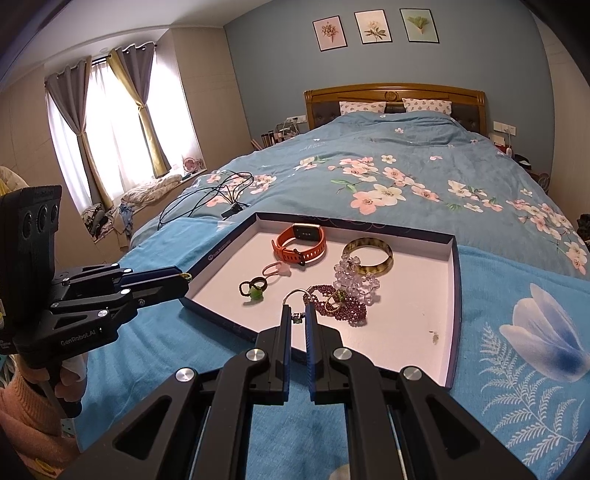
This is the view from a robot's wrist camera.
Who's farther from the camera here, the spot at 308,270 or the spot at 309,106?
spot at 309,106

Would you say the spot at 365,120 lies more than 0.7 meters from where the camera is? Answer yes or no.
yes

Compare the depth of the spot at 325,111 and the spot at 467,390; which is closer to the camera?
spot at 467,390

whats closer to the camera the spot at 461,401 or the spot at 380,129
spot at 461,401

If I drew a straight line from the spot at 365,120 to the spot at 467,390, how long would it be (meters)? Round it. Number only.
1.9

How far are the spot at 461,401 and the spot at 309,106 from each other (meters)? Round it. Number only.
2.5

